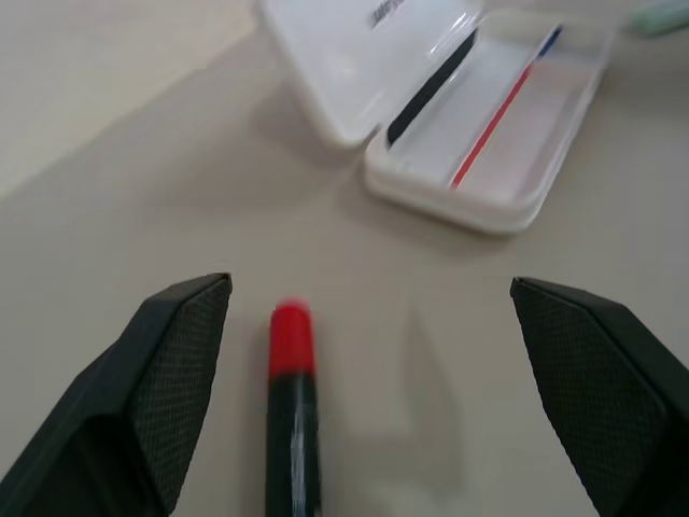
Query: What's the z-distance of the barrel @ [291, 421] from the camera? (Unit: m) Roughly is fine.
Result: 0.15
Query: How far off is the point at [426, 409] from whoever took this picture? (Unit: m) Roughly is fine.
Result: 0.16
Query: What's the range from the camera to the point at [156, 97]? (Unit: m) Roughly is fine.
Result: 0.35
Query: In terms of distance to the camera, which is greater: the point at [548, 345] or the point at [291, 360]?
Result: point at [291, 360]
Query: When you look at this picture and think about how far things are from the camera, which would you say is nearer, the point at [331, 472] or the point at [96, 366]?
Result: point at [96, 366]
